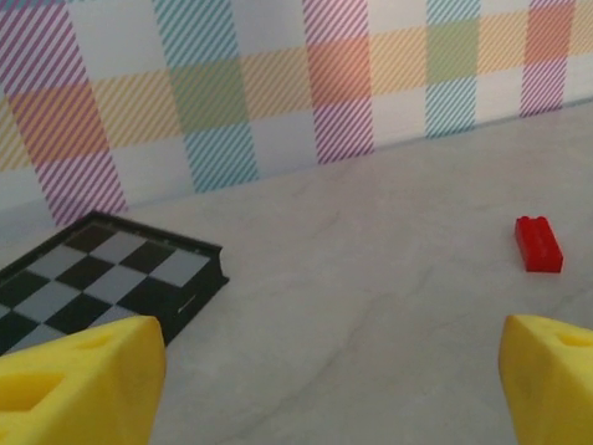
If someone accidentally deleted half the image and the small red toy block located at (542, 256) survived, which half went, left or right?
Left
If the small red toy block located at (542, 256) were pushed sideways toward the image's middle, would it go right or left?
Left
